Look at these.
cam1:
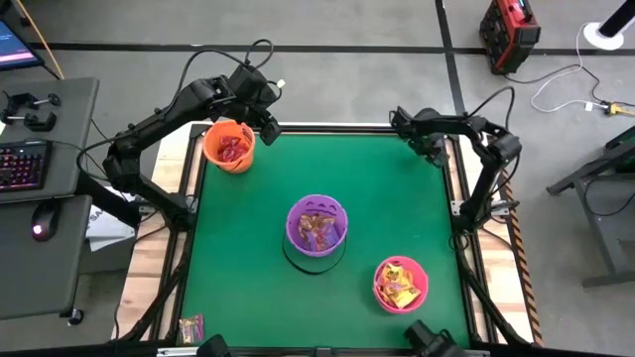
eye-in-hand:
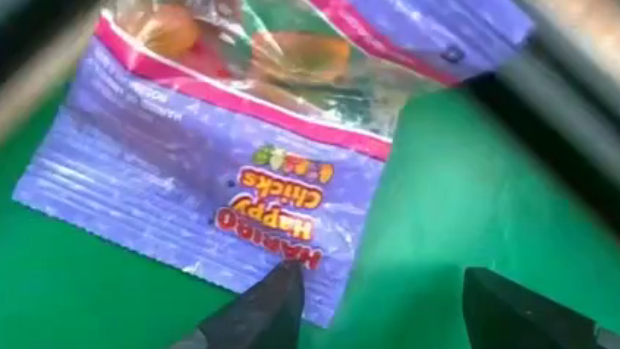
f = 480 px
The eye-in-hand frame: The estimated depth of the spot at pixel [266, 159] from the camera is 9.5 cm.
